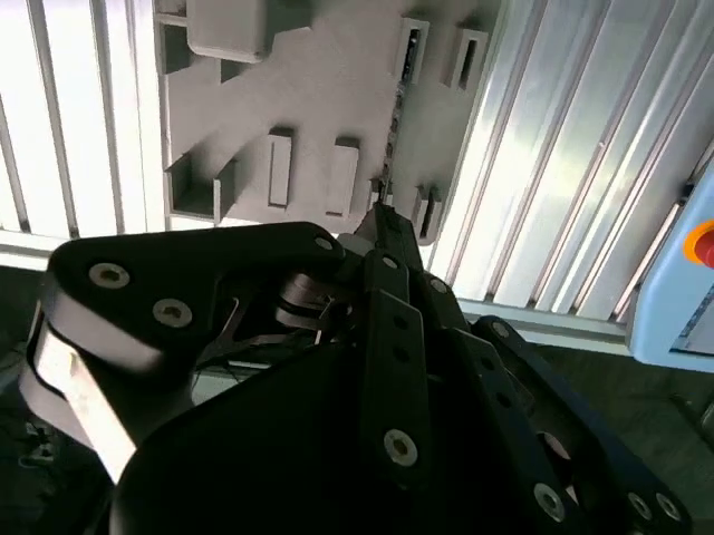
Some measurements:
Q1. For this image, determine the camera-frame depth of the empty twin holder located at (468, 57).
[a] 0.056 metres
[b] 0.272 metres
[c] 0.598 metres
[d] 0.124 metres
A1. [b]

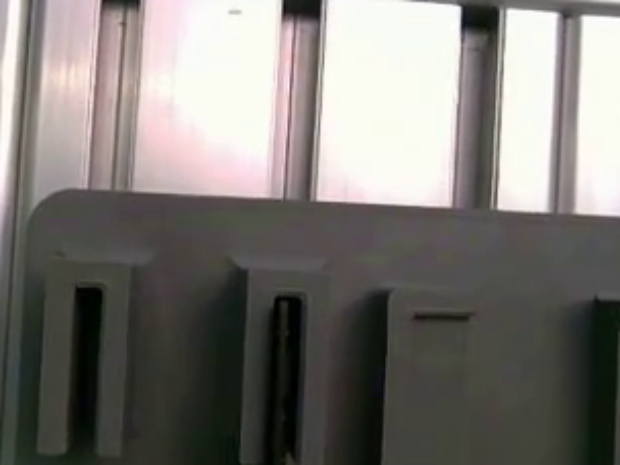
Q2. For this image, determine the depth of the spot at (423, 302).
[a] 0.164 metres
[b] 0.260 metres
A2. [a]

